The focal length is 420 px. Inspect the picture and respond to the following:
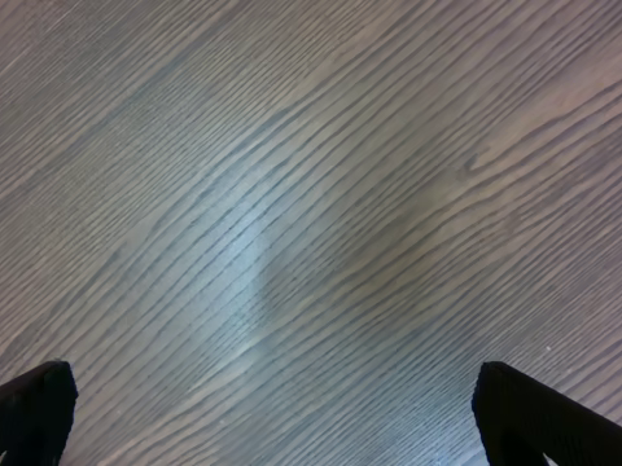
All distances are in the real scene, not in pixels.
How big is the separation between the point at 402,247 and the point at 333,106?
0.384 ft

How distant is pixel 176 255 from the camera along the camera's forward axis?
1.034 feet

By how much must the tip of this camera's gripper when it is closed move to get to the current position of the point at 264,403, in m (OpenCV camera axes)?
(-0.026, 0.095, 0.223)

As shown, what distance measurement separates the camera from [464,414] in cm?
32.1

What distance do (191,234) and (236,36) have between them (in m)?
0.16

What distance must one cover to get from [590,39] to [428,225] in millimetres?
177

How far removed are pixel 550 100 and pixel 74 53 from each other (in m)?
0.36

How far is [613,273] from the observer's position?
324 millimetres

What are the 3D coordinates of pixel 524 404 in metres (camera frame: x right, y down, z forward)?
(0.039, 0.031, 0.081)

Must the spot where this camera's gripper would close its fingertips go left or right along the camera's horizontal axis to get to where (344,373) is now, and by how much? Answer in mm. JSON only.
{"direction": "right", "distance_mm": 34}

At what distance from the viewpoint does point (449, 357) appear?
321mm

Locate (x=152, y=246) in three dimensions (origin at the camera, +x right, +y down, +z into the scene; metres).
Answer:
(-0.123, 0.011, 0.315)

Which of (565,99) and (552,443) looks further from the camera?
(565,99)

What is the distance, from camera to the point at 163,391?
12.42 inches

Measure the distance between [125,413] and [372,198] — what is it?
0.831 ft

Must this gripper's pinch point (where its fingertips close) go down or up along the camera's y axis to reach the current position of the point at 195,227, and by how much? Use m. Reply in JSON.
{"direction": "up", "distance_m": 0.039}

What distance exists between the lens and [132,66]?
1.029 feet

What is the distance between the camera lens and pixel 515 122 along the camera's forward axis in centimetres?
32.2

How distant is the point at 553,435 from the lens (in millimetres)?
73

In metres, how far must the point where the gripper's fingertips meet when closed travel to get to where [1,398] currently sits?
0.05

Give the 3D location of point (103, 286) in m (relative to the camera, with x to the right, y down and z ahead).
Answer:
(-0.163, 0.042, 0.314)

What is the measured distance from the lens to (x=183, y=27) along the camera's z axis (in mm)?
315

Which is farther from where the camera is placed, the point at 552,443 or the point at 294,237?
the point at 294,237

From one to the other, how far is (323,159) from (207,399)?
7.99 inches
